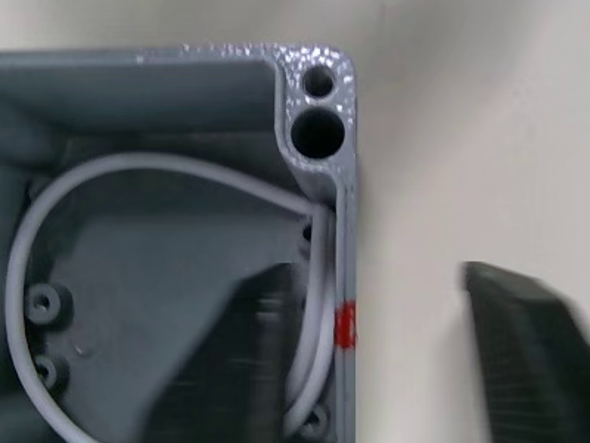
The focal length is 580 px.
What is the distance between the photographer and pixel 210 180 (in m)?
0.11

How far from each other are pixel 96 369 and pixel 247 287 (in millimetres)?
46

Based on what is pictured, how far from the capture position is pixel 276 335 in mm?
79

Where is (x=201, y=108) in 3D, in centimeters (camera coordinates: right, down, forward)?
(-1.6, -1.9, 10.1)

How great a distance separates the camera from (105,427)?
11.4 cm

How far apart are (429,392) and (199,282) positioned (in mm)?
49

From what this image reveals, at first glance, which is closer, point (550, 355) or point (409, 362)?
point (550, 355)

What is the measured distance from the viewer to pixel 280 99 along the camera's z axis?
0.08 meters

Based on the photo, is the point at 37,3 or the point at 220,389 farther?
the point at 37,3

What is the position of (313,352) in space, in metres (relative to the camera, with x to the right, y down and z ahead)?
(0.003, 0.020, 0.088)

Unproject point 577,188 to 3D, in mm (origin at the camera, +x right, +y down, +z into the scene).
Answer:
(58, -7, 116)

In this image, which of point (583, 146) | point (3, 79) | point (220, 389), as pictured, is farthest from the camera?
point (583, 146)

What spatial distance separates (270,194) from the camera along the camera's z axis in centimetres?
10.7

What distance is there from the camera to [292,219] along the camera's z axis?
111 millimetres

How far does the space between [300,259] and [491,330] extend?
39mm

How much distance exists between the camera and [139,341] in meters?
0.11

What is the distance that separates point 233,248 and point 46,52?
47mm

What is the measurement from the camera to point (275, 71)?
8.4cm

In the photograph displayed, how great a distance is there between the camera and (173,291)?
0.11 m

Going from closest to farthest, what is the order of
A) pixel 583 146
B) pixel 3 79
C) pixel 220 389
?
pixel 220 389 → pixel 3 79 → pixel 583 146

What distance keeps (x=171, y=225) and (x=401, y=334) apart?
0.05m

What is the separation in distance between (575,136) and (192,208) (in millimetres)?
79

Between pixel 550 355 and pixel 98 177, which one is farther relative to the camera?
pixel 98 177
